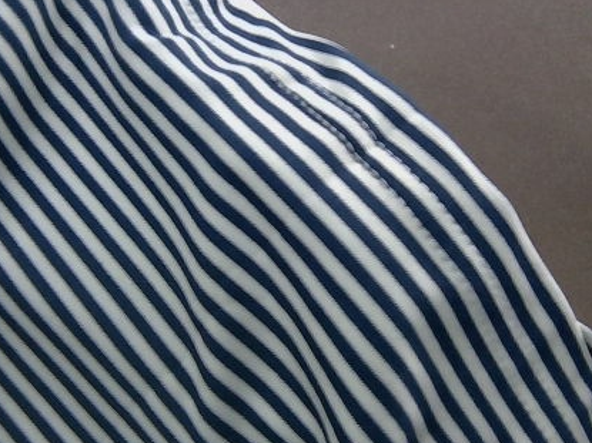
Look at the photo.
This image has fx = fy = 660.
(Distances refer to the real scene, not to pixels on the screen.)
The estimated distance from the spot at pixel column 57, row 160 to the spot at pixel column 221, row 261 is 5.6cm.
The spot at pixel column 84, row 429 lies at roughly 16.3cm from the camera.
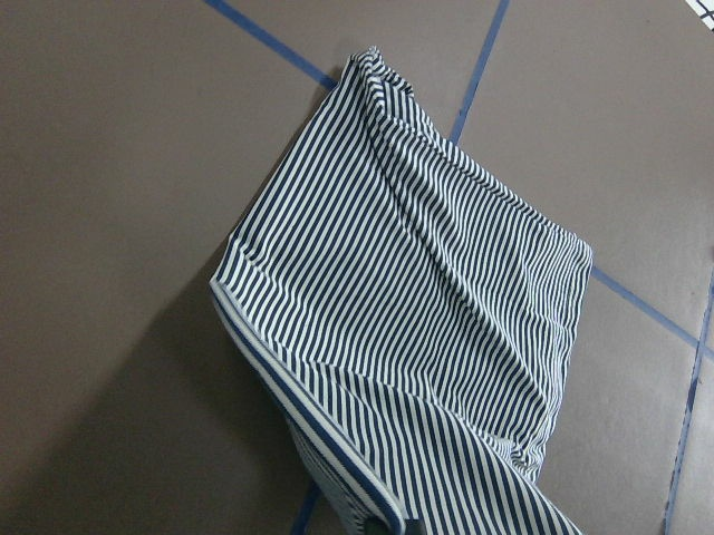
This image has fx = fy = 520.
The estimated distance from the spot at pixel column 280, row 435 to the spot at pixel column 552, row 390 is 25.3cm.
The spot at pixel column 283, row 45 lies at roughly 39.5cm from the camera.
